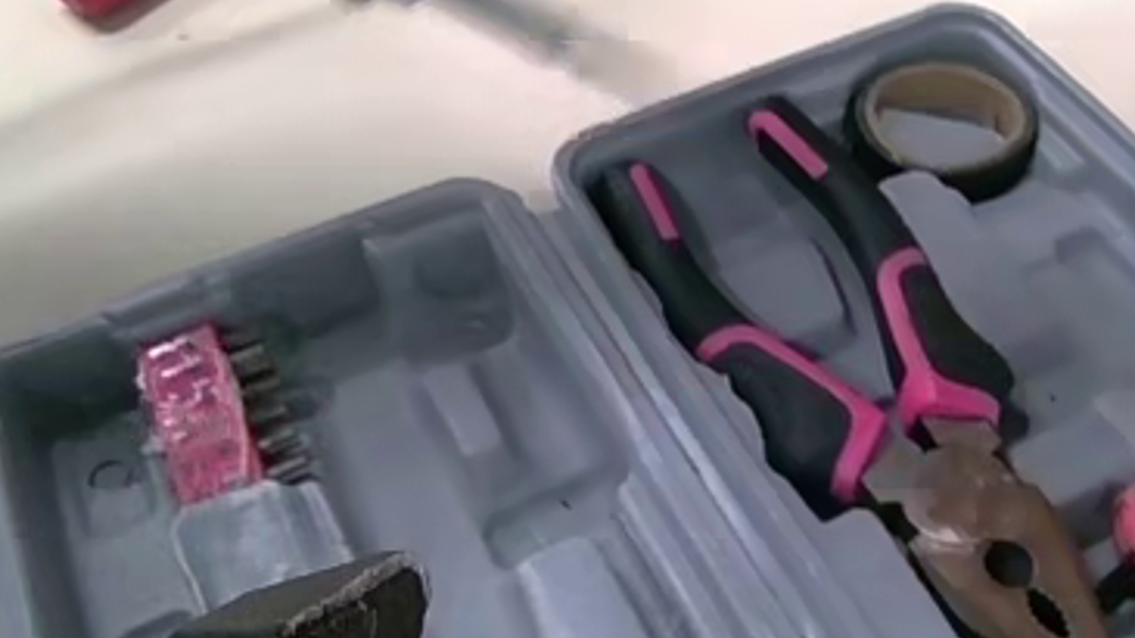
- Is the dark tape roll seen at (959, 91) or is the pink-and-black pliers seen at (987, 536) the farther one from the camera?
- The dark tape roll.
